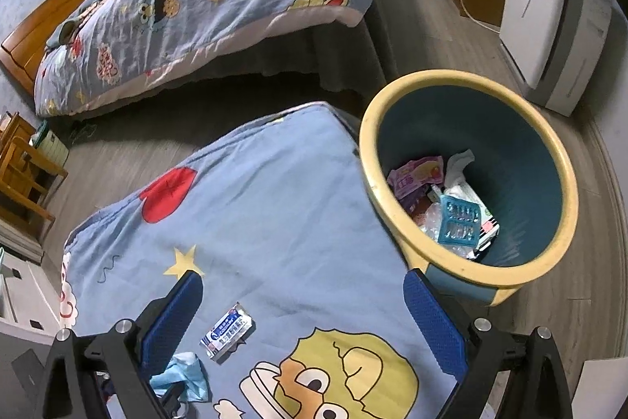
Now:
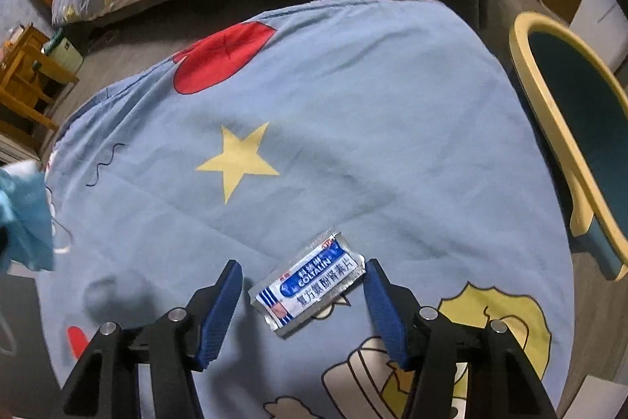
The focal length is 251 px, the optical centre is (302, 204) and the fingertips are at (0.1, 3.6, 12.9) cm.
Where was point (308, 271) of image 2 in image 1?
[223, 326]
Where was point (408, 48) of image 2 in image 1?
[278, 170]
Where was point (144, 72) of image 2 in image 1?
[123, 202]
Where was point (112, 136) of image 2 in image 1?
[110, 250]
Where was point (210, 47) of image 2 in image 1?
[159, 189]
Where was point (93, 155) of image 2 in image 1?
[99, 261]
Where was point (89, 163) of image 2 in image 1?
[97, 267]
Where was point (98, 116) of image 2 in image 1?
[97, 233]
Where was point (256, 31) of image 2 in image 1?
[185, 174]
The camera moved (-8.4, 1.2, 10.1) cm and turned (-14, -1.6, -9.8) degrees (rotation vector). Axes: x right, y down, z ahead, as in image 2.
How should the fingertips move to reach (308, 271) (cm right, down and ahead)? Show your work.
In image 1: (223, 326)
Lens distortion: too large to triangulate
Estimated depth ≈ 11.6 cm
Right of the camera = (x - centre x) × depth / focal length = (308 - 302) × 11.6 / 251 = 0.3 cm
Down from the camera = (y - centre y) × depth / focal length = (271 - 204) × 11.6 / 251 = 3.1 cm
From the fingertips = (right, down, depth) - fingertips = (0.3, 3.1, 11.6) - (0.1, 3.6, 12.9) = (0.2, -0.5, -1.3) cm
Would closing now pinch that exact spot? yes
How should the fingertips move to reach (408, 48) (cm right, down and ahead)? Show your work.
In image 1: (278, 170)
Lens distortion: too large to triangulate
Estimated depth ≈ 14.2 cm
Right of the camera ≈ 7.5 cm
Down from the camera ≈ -11.1 cm
From the fingertips = (right, down, depth) - fingertips = (7.5, -11.1, 14.2) - (0.1, 3.6, 12.9) = (7.4, -14.7, 1.3) cm
Would closing now pinch that exact spot? no
